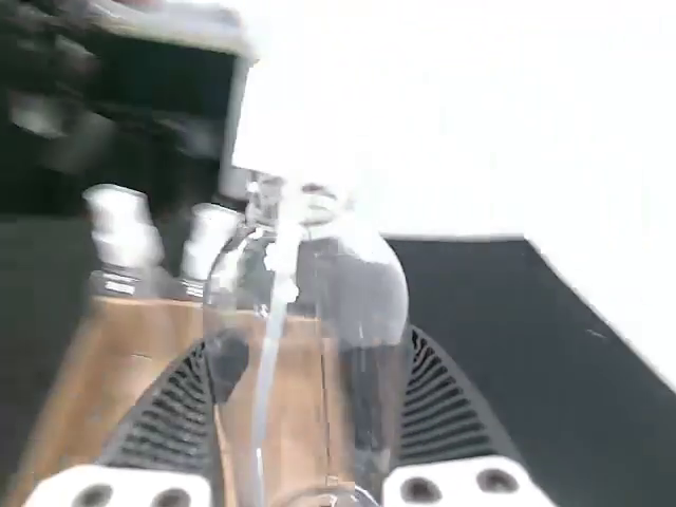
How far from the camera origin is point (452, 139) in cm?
68.0

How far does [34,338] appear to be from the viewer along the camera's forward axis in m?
0.333

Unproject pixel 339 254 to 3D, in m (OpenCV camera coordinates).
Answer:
(0.002, 0.001, 0.102)

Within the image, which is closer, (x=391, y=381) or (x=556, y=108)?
(x=391, y=381)

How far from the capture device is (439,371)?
101mm

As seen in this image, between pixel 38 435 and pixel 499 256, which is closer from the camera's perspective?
pixel 38 435

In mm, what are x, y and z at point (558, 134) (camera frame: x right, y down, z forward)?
(276, -138, 587)

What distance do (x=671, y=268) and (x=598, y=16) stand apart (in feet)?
0.964

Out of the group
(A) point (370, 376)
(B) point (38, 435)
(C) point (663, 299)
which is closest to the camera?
(A) point (370, 376)

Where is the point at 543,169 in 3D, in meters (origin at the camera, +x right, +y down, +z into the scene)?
(0.267, -0.099, 0.608)

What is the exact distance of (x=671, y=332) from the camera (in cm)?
53.9

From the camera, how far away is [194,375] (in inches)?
3.98

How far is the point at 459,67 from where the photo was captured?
64.1 cm

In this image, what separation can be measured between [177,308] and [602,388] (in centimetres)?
36.7

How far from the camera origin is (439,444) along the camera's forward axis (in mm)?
85

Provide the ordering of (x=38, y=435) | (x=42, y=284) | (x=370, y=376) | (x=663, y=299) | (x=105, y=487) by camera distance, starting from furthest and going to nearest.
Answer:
(x=663, y=299), (x=42, y=284), (x=38, y=435), (x=370, y=376), (x=105, y=487)

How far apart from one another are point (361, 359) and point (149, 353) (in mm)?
286

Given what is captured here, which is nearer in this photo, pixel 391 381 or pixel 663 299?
pixel 391 381

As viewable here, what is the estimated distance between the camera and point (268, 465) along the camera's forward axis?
108 mm

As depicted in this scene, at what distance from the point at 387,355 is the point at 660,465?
1.294 ft

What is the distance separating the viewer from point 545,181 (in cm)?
60.9

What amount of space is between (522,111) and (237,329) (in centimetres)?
59.8

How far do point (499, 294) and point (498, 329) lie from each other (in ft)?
0.186
